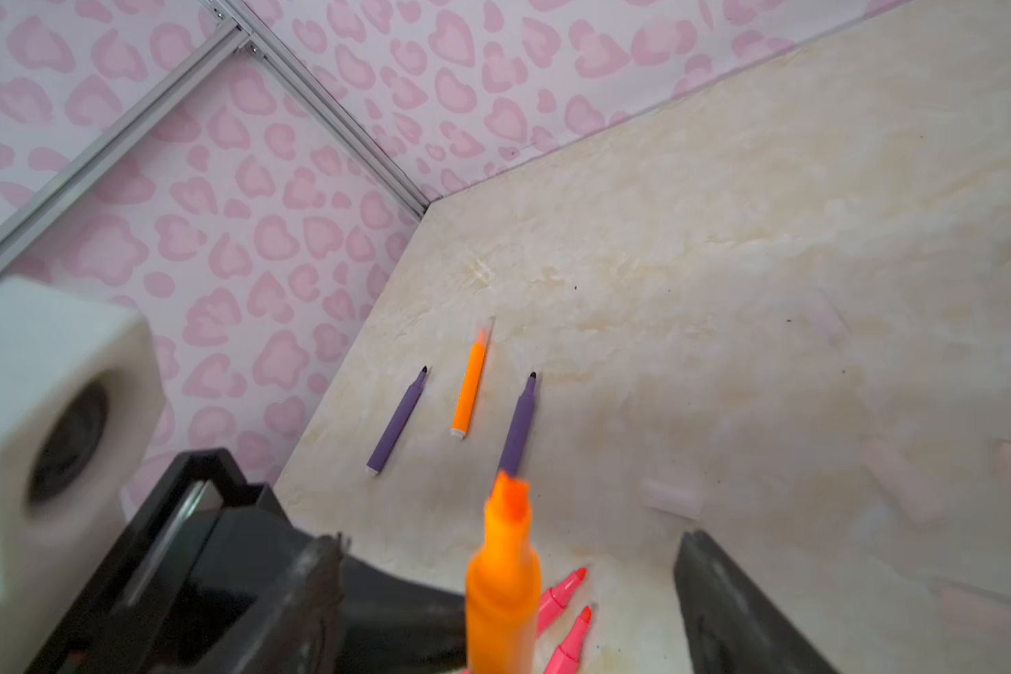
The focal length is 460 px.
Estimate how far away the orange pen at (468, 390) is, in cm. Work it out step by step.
Real span ~ 12.2 cm
Edges: (458, 434), (484, 324)
Span in the image = sqrt((484 - 458)**2 + (434 - 324)**2) = 113 px
Distance from the camera = focal length * real span / span in the image = 460 * 12.2 / 113 = 49.7 cm
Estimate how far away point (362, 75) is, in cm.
75.3
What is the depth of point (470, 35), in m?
0.628
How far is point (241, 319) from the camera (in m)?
0.711
